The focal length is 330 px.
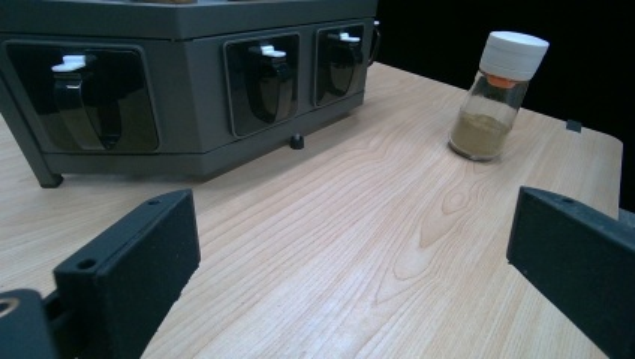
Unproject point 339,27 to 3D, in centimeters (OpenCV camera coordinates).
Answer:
(2.3, -16.8, 35.7)

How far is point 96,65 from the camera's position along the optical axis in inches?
9.08

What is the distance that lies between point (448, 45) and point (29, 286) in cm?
88.2

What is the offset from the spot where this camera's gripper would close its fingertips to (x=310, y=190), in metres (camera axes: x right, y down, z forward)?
(-0.017, 0.003, 0.214)

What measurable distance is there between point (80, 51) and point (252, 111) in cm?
13.7

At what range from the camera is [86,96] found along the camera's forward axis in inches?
8.91

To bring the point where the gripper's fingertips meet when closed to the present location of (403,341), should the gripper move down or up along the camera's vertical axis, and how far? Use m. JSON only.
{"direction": "down", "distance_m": 0.095}

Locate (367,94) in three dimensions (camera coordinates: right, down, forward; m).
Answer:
(0.089, -0.153, 0.581)

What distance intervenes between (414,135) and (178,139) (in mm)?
312

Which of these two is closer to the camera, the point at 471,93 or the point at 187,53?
the point at 187,53

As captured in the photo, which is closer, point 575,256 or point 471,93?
point 575,256

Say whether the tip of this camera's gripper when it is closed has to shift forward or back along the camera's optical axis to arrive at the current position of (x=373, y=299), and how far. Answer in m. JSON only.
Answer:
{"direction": "forward", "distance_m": 0.115}

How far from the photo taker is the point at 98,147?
0.250 m

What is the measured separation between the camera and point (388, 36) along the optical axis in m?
0.924

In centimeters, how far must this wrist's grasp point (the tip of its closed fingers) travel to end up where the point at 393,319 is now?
14.1

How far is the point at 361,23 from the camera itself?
15.26 inches

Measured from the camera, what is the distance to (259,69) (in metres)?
0.290

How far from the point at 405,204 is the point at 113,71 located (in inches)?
10.73

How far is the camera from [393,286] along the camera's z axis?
23.9 centimetres

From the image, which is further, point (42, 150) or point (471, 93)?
point (471, 93)

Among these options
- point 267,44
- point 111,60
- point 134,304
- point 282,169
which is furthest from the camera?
point 282,169

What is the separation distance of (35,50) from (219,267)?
19.9 centimetres

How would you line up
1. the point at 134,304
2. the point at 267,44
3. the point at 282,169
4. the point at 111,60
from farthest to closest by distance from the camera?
the point at 282,169
the point at 267,44
the point at 111,60
the point at 134,304

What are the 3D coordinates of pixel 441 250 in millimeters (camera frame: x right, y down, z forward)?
(104, 60, 274)

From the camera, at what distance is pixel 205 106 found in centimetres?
27.0

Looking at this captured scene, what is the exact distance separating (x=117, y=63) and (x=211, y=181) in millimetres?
132

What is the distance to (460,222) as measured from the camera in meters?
0.308
